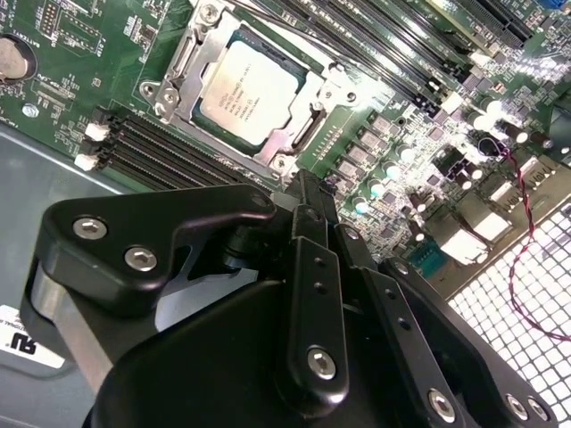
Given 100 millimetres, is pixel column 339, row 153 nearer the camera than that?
no
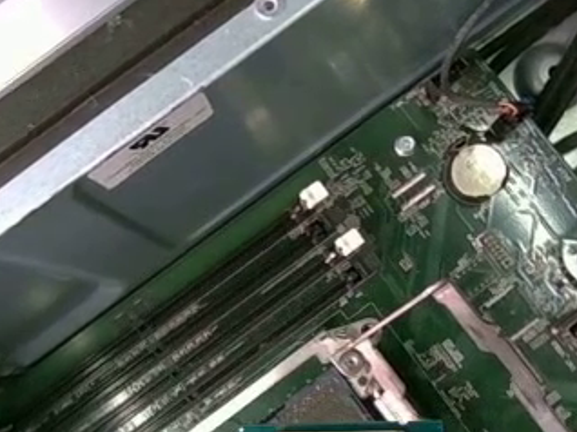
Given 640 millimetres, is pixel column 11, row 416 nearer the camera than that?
yes
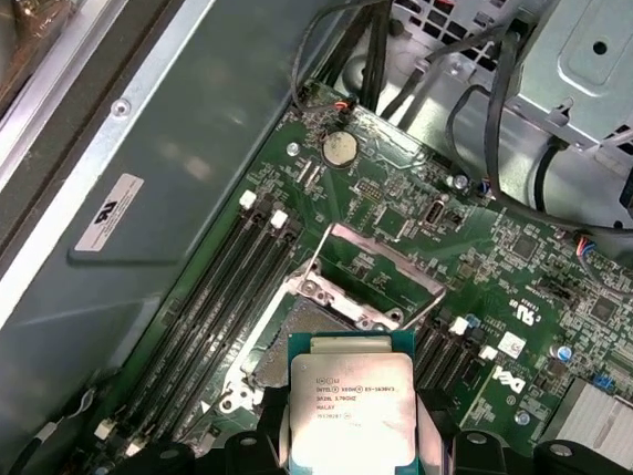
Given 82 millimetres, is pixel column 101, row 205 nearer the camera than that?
no
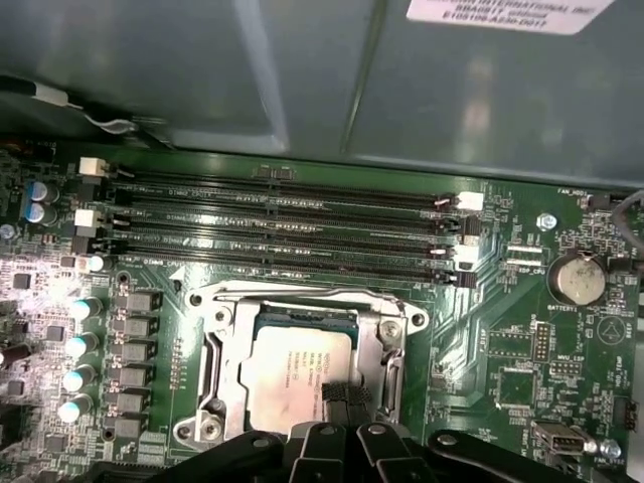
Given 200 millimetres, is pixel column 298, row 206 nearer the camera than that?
yes
